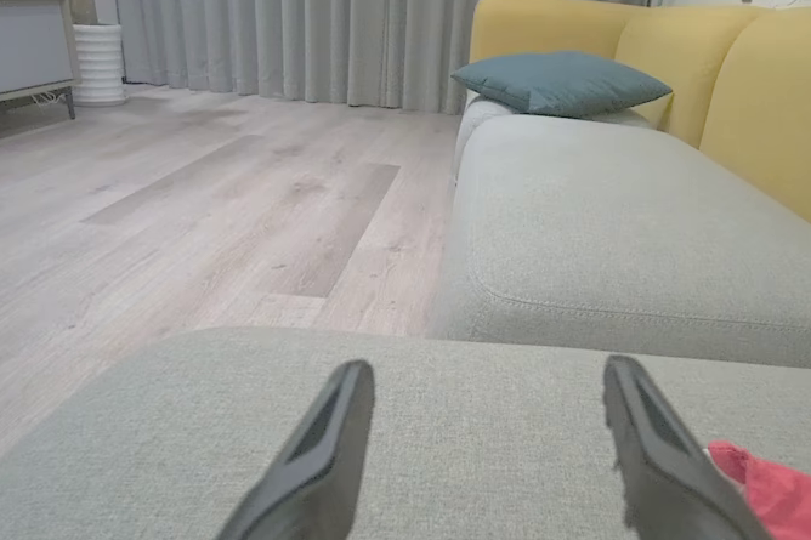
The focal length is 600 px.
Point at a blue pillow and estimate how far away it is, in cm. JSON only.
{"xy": [567, 83], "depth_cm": 161.5}
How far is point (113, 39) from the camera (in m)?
2.802
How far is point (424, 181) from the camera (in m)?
2.209
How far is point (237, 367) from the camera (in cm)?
39.3
